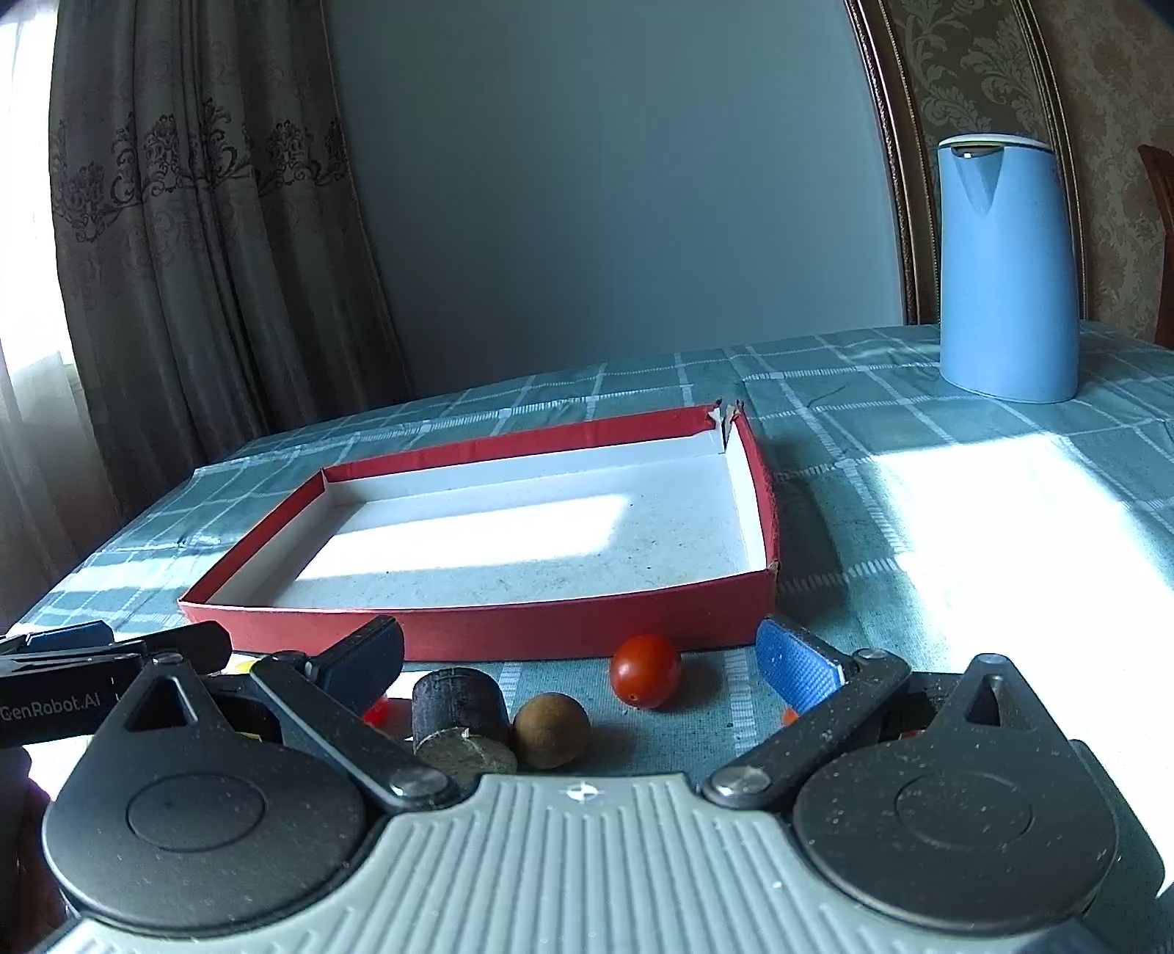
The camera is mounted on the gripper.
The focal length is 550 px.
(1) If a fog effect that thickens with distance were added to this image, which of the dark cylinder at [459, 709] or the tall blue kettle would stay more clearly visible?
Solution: the dark cylinder
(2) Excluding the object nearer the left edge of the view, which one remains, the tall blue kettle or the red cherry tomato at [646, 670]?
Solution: the tall blue kettle
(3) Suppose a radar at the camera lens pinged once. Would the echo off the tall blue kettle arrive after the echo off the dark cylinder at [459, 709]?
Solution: yes
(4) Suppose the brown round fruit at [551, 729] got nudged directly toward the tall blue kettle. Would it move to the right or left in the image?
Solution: right
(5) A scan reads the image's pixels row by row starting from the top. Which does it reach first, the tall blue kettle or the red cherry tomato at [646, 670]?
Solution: the tall blue kettle
